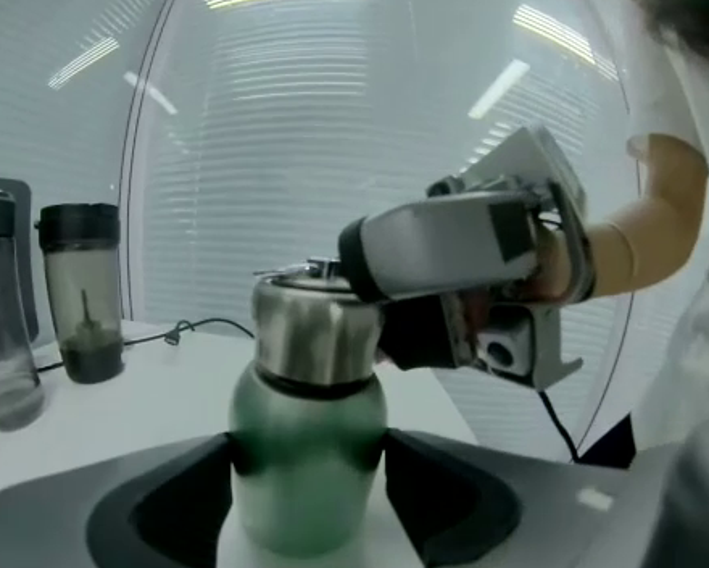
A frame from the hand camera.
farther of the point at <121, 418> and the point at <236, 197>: point at <236, 197>
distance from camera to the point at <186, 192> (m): 0.406
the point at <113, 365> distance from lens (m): 0.181
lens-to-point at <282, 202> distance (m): 0.416
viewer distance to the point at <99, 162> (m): 0.297
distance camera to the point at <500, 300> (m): 0.137
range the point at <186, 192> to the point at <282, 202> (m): 0.208
